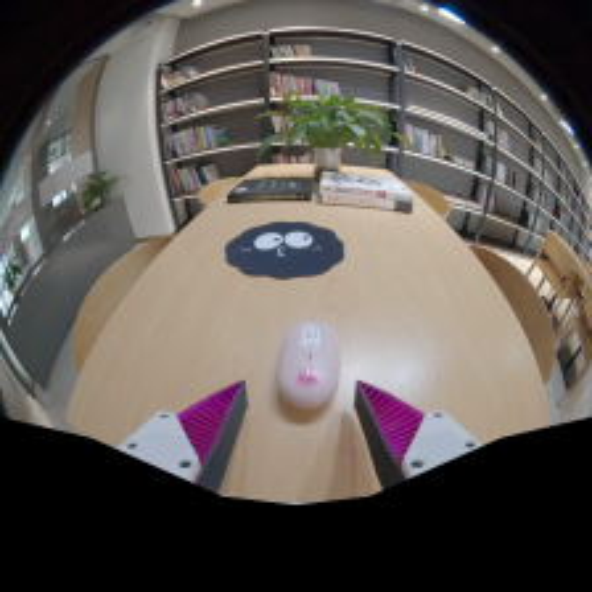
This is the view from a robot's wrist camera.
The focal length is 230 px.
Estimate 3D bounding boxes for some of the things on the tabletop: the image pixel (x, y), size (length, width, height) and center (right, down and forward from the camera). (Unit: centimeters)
- pink computer mouse: [310, 363]; [9.2, 5.6, 3.6]; [1.2, 6.6, 21.9] cm

